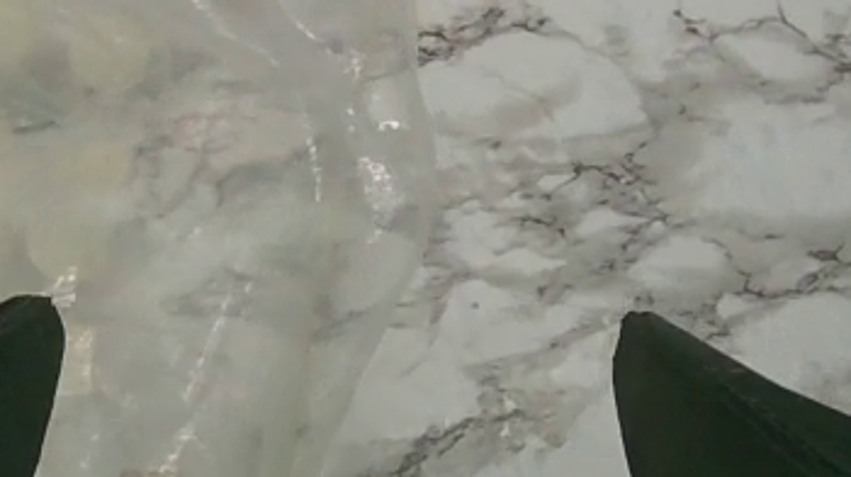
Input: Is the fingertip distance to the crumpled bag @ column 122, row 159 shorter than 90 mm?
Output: no
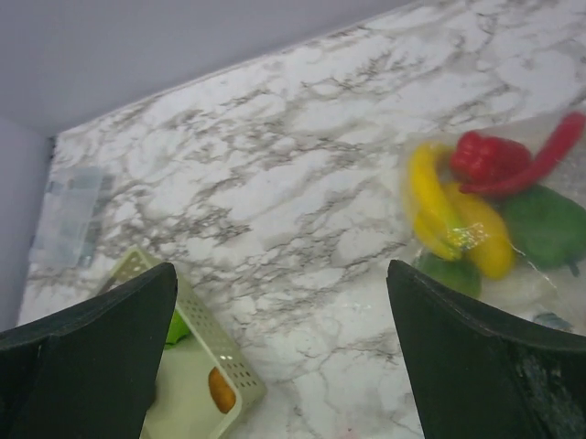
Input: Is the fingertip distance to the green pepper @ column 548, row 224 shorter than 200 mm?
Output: no
